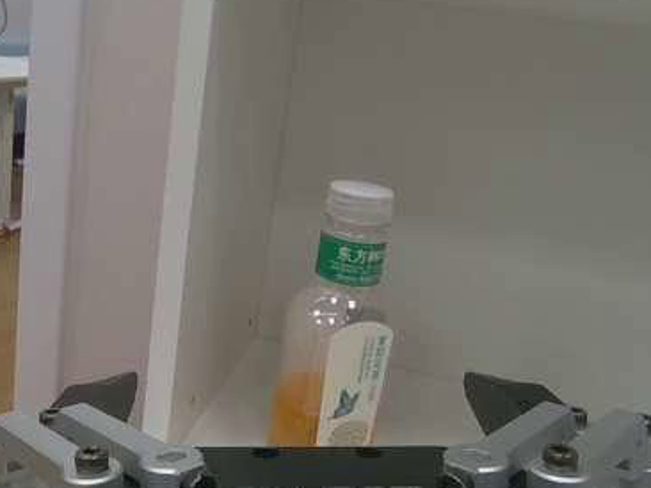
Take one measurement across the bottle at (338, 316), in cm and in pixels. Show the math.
True size ≈ 6.1 cm
Edges: (286, 309), (383, 322)
Size in the image = √((383 − 286)² + (322 − 309)²) = 98 px
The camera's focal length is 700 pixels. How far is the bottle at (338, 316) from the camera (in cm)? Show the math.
Depth = focal length × true size / size in the image = 700 × 6.1 / 98 = 43.6 cm
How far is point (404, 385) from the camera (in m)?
0.629
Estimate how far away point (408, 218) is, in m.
0.628
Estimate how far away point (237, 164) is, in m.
0.503
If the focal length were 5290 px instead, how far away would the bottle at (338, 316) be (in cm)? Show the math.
Depth = focal length × true size / size in the image = 5290 × 6.1 / 98 = 329.3 cm
